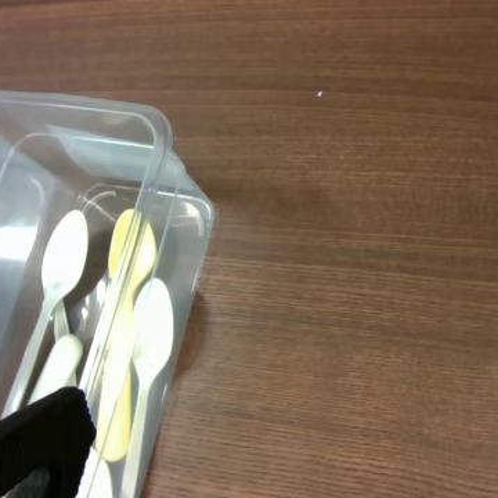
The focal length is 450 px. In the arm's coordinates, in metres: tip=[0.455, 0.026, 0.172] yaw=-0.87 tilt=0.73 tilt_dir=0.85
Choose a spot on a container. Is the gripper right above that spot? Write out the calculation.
Container: at (32, 157)
Spot straight below the gripper: (349, 394)
Offset right in the picture ≈ -0.202 m
Offset up in the picture ≈ 0.147 m
Picture right, in the arm's axes = (cos(yaw), sin(yaw)) = (cos(-0.87), sin(-0.87)) = (0.645, -0.764)
Picture up, in the arm's axes = (-sin(yaw), cos(yaw)) = (0.764, 0.645)
Move = offset right * picture right + offset up * picture up = -0.202 * (0.645, -0.764) + 0.147 * (0.764, 0.645) = (-0.018, 0.249) m
Goal = tip + move = (0.455, 0.026) + (-0.018, 0.249) = (0.437, 0.275) m
Distance to move = sqrt((-0.018)^2 + 0.249^2) = 0.250 m
Lined up (within 0.02 m)? 0.250 >= 0.02, so no
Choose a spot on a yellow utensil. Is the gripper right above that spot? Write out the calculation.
Yellow utensil: at (112, 428)
Spot straight below the gripper: (349, 394)
Offset right in the picture ≈ -0.143 m
Offset up in the picture ≈ -0.021 m
Picture right, in the arm's axes = (cos(yaw), sin(yaw)) = (cos(-0.87), sin(-0.87)) = (0.645, -0.764)
Picture up, in the arm's axes = (-sin(yaw), cos(yaw)) = (0.764, 0.645)
Move = offset right * picture right + offset up * picture up = -0.143 * (0.645, -0.764) + (-0.021) * (0.764, 0.645) = (-0.108, 0.096) m
Goal = tip + move = (0.455, 0.026) + (-0.108, 0.096) = (0.347, 0.122) m
Distance to move = sqrt((-0.108)^2 + 0.096^2) = 0.144 m
Lined up (within 0.02 m)? 0.144 >= 0.02, so no
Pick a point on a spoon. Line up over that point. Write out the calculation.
Spoon: at (69, 240)
Spot straight below the gripper: (349, 394)
Offset right in the picture ≈ -0.186 m
Offset up in the picture ≈ 0.098 m
Picture right, in the arm's axes = (cos(yaw), sin(yaw)) = (cos(-0.87), sin(-0.87)) = (0.645, -0.764)
Picture up, in the arm's axes = (-sin(yaw), cos(yaw)) = (0.764, 0.645)
Move = offset right * picture right + offset up * picture up = -0.186 * (0.645, -0.764) + 0.098 * (0.764, 0.645) = (-0.045, 0.205) m
Goal = tip + move = (0.455, 0.026) + (-0.045, 0.205) = (0.410, 0.231) m
Distance to move = sqrt((-0.045)^2 + 0.205^2) = 0.210 m
Lined up before moving (within 0.02 m)? 0.210 >= 0.02, so no
